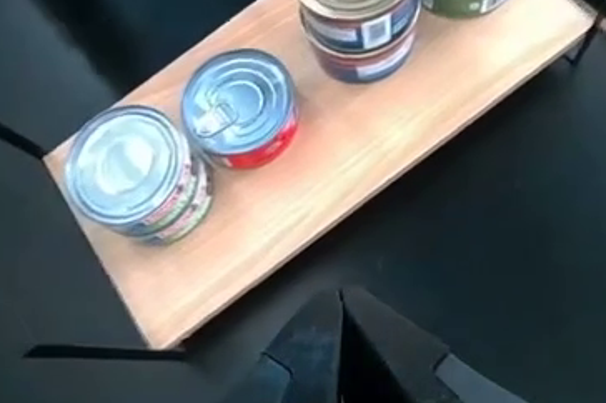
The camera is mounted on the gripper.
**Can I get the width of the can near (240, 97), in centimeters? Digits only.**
8.3

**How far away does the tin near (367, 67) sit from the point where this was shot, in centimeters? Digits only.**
39.0

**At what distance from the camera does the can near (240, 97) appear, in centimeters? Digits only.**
39.0

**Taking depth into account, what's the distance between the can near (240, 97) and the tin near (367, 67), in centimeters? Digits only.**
9.4

